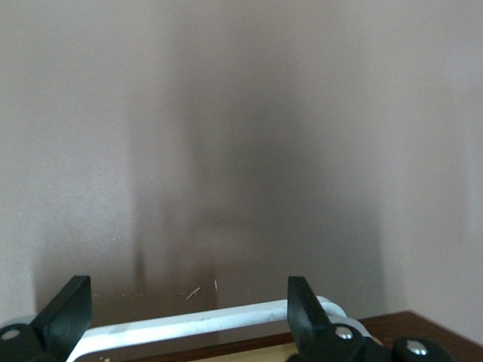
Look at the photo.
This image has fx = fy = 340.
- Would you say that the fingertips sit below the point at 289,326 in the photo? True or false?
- False
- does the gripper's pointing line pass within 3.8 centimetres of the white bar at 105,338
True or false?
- False
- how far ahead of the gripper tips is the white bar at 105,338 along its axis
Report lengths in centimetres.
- 2.9 centimetres
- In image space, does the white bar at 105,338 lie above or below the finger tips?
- Below
